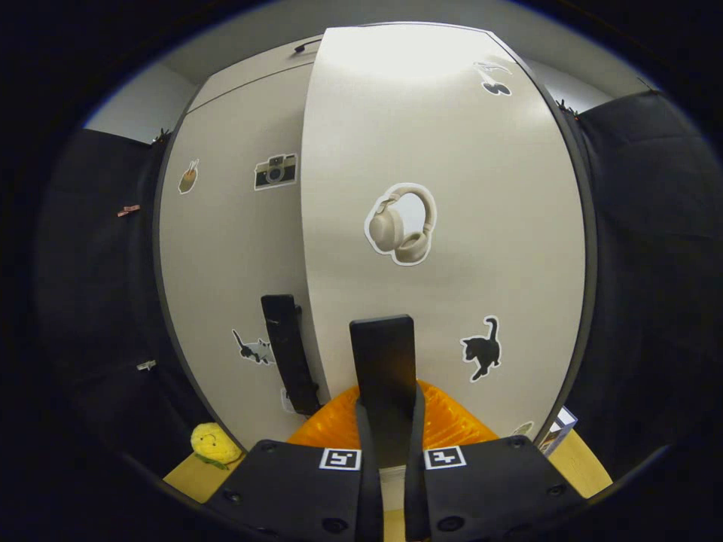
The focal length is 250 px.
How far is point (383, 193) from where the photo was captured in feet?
0.39

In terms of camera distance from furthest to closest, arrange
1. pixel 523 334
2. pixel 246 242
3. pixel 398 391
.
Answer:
pixel 246 242 > pixel 523 334 > pixel 398 391

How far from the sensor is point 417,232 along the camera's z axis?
124 millimetres

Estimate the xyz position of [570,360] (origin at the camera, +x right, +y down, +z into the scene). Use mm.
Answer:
(189, 94, 144)

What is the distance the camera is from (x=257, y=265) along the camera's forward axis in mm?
178

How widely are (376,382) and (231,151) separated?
22.9 cm

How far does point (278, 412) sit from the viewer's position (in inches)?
7.98

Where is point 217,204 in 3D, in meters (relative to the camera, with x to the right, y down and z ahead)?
(-0.126, -0.065, 0.174)

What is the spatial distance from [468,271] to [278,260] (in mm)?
134

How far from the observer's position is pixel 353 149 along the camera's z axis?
0.371 feet

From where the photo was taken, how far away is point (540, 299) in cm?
13.5

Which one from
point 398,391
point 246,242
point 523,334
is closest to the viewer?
point 398,391

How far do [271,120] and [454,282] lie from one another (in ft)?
0.69

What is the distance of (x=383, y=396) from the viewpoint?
107 millimetres

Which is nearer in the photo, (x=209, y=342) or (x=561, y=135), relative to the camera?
(x=561, y=135)

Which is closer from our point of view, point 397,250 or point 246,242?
point 397,250

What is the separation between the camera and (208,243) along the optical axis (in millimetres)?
179

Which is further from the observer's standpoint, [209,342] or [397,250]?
[209,342]

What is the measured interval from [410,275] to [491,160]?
0.10m

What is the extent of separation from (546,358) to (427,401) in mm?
126

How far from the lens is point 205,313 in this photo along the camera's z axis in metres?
0.19

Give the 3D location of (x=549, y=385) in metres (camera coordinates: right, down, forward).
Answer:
(0.170, 0.121, 0.148)

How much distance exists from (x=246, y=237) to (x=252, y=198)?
0.04m
